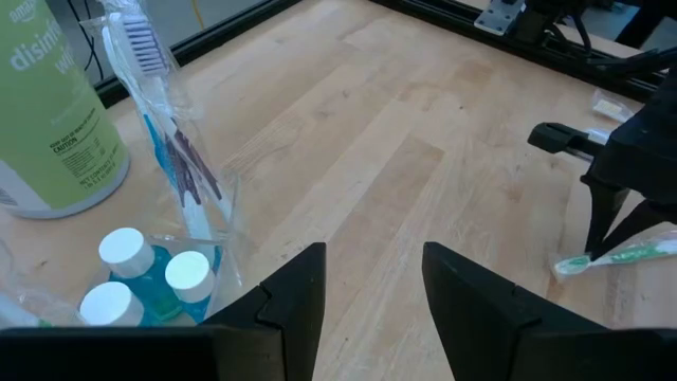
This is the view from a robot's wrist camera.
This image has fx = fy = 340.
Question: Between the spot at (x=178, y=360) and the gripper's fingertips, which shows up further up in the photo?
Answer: the gripper's fingertips

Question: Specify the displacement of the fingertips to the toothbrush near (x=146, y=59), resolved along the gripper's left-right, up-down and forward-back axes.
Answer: left by 12.1 centimeters, up by 6.1 centimeters, forward by 11.1 centimeters

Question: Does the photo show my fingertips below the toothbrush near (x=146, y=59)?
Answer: yes

